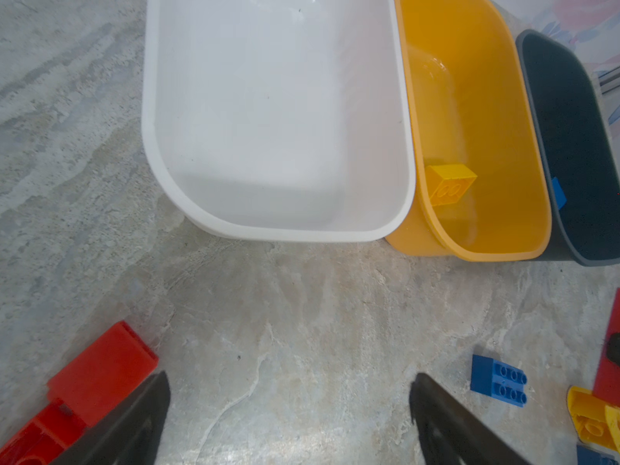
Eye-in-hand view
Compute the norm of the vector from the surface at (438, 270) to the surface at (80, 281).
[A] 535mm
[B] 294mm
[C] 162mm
[B]
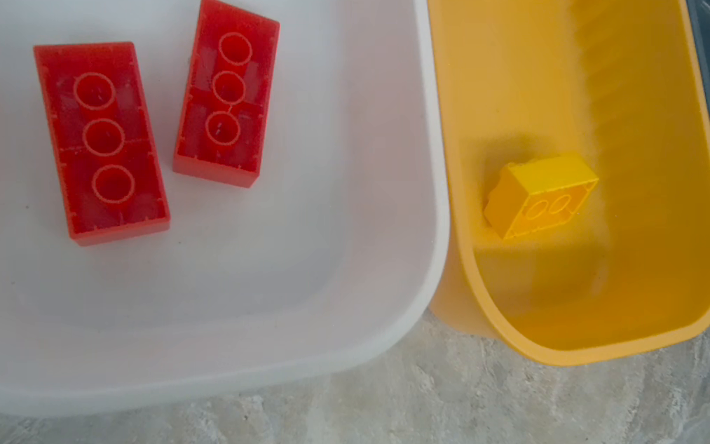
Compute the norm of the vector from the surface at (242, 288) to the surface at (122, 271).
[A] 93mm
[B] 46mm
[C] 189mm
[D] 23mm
[B]
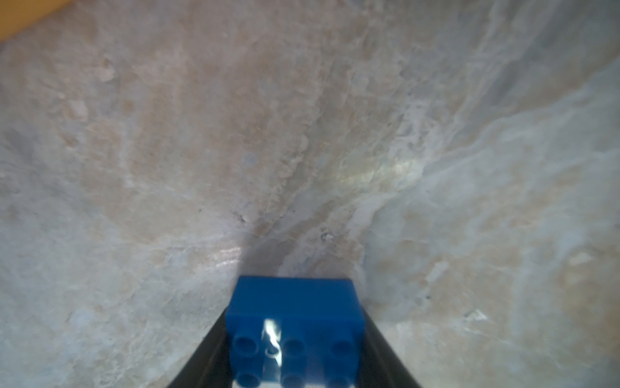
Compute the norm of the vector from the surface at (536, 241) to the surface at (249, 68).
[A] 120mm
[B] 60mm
[A]
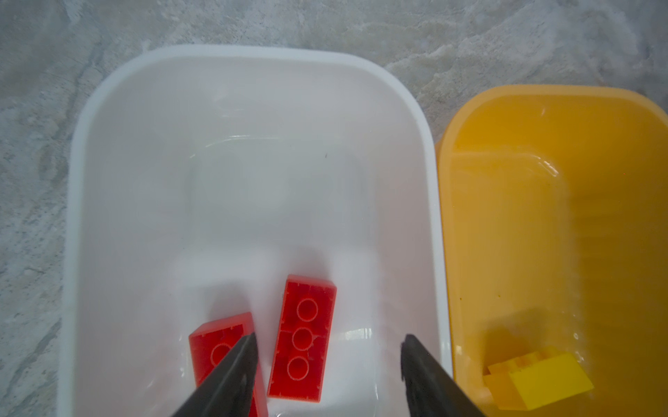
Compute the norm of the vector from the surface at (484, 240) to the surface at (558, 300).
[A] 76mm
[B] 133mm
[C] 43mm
[A]
